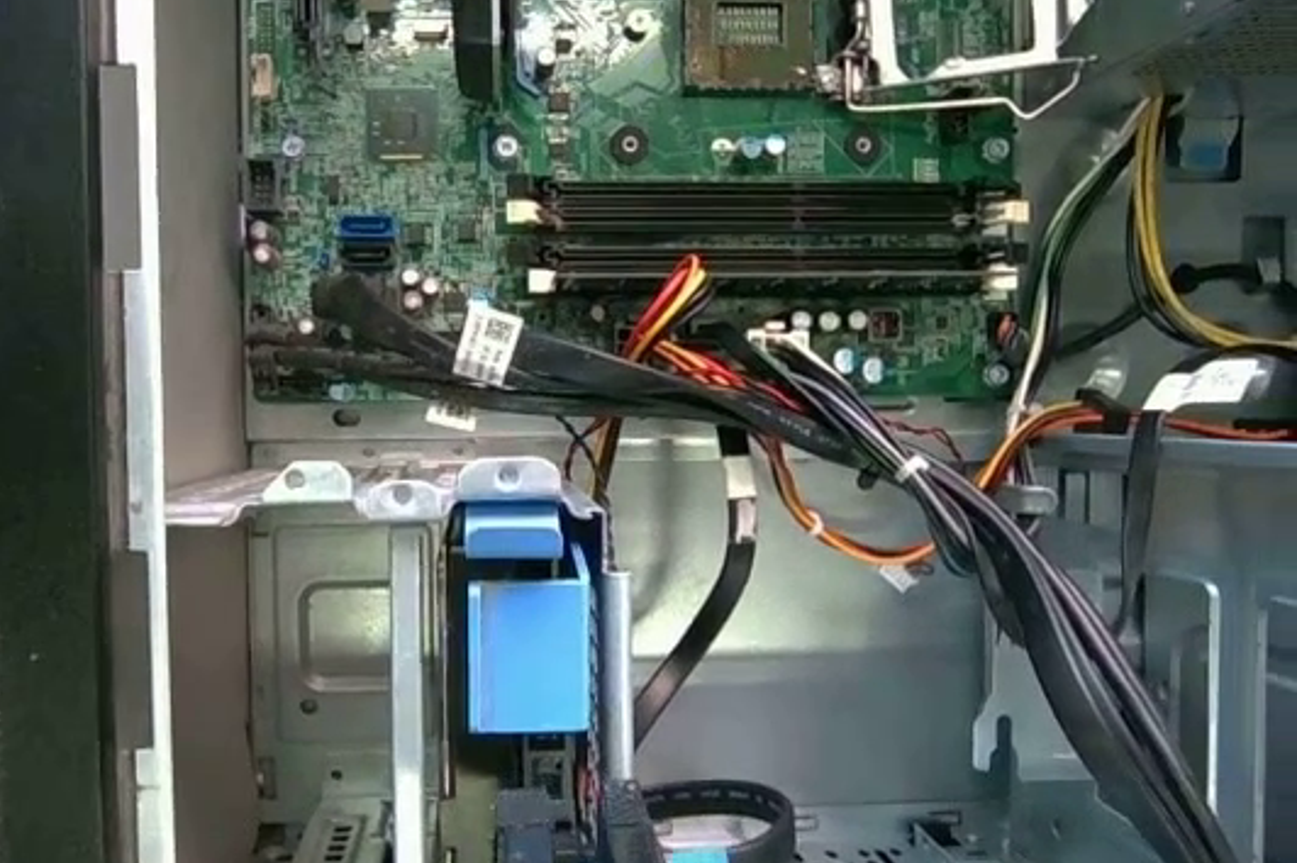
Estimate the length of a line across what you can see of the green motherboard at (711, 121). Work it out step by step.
Actual size ~ 24.1 cm
Opposite edges: (247, 121), (1010, 121)
Size in the image = 1010 - 247 = 763 px
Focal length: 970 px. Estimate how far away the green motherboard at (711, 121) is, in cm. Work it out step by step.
Depth = focal length * actual size / size in the image = 970 * 24.1 / 763 = 30.6 cm
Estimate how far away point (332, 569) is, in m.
0.318
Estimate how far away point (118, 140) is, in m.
0.149
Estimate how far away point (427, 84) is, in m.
0.300
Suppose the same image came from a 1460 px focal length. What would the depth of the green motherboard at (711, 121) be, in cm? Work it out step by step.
Depth = focal length * actual size / size in the image = 1460 * 24.1 / 763 = 46.1 cm
